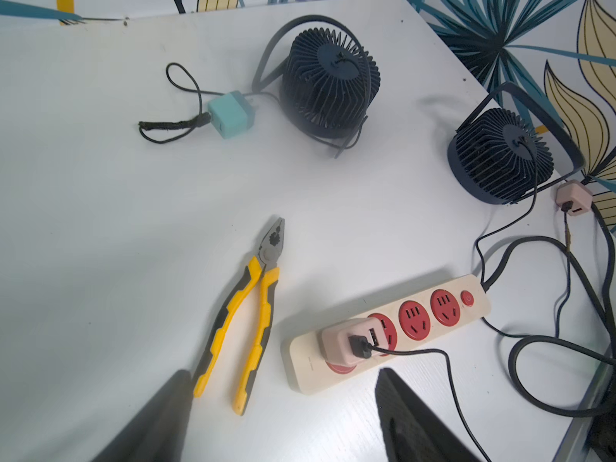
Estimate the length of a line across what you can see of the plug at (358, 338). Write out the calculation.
Physical size ≈ 5.1 cm
Edge pixels: (324, 353), (383, 329)
Apparent size = √((383 − 324)² + (353 − 329)²) = 64 px
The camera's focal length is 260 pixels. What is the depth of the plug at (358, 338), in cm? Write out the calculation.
Distance = focal length × physical size / apparent size = 260 × 5.1 / 64 = 20.7 cm
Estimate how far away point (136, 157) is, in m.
0.288
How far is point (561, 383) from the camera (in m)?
0.324
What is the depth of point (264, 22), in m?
0.436
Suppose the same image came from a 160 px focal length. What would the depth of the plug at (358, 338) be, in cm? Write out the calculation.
Distance = focal length × physical size / apparent size = 160 × 5.1 / 64 = 12.8 cm
